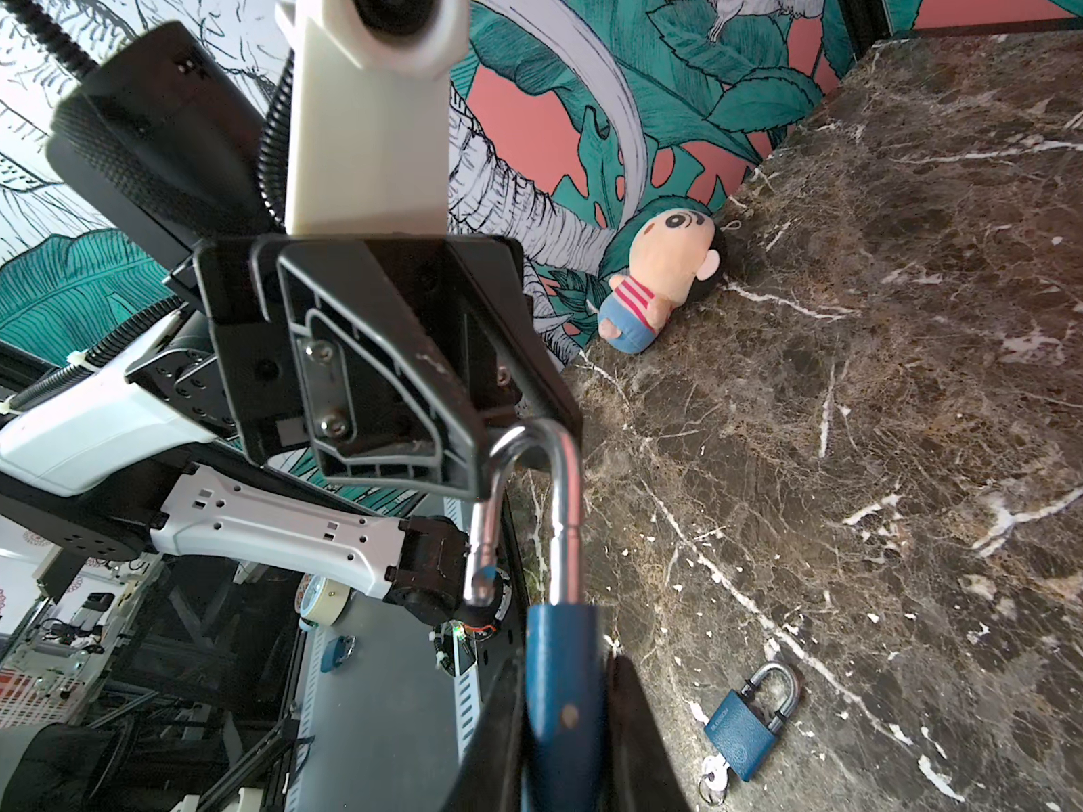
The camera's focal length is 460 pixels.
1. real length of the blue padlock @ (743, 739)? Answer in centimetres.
7.2
